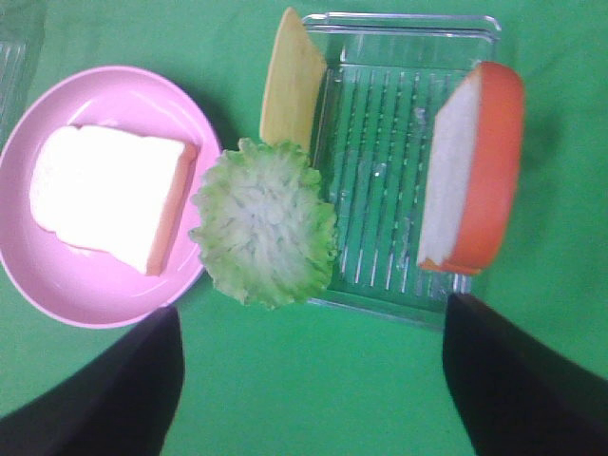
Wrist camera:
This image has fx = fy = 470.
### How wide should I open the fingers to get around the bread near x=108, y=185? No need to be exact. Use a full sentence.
The real-world width of the bread near x=108, y=185 is close to 0.10 m.

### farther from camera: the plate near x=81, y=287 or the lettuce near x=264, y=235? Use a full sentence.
Ranking the plate near x=81, y=287 and the lettuce near x=264, y=235 by depth, the farther comes out as the plate.

